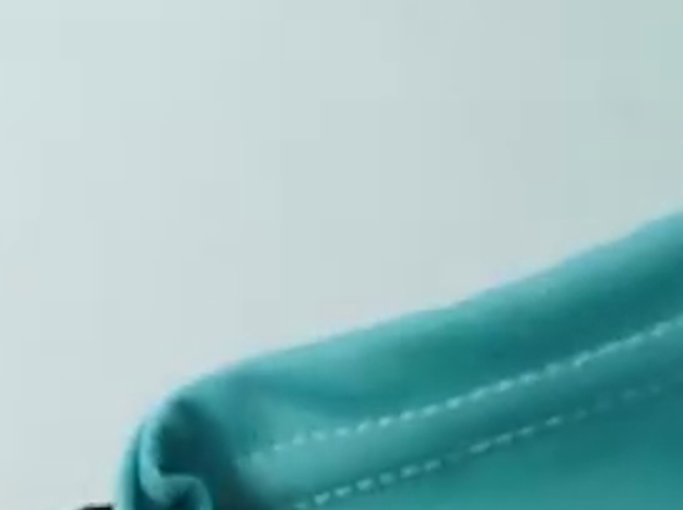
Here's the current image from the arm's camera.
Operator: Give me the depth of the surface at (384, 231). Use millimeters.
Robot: I'd estimate 516 millimeters.
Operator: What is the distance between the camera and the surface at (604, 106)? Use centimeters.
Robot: Approximately 50.7 centimeters.
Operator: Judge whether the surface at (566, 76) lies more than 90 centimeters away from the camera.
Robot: No.
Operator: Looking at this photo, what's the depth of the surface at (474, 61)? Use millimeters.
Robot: The camera is 498 millimeters from the surface at (474, 61).
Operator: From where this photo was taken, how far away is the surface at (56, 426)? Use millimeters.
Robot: Maybe 533 millimeters.
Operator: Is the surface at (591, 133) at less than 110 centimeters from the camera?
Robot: Yes.
